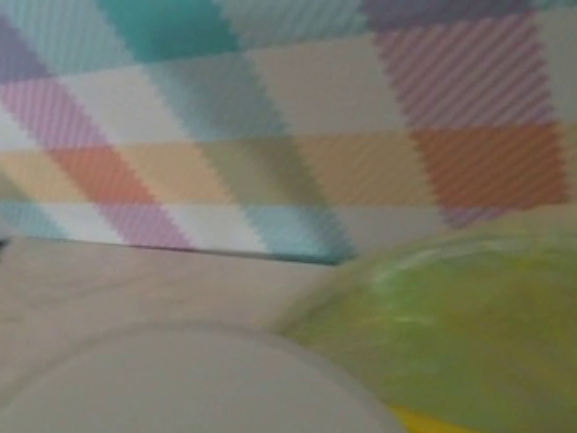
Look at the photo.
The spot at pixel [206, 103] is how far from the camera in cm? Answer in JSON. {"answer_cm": 51.1}
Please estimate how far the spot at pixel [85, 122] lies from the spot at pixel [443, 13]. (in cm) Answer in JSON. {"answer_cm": 32.0}
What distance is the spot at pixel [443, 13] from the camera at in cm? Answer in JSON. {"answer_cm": 39.0}
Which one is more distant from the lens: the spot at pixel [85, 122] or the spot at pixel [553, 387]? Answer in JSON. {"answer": "spot at pixel [85, 122]"}
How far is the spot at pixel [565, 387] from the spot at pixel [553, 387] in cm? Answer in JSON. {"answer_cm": 0.5}
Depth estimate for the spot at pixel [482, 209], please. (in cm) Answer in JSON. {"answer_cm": 53.2}
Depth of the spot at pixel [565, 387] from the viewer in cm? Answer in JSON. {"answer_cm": 32.7}
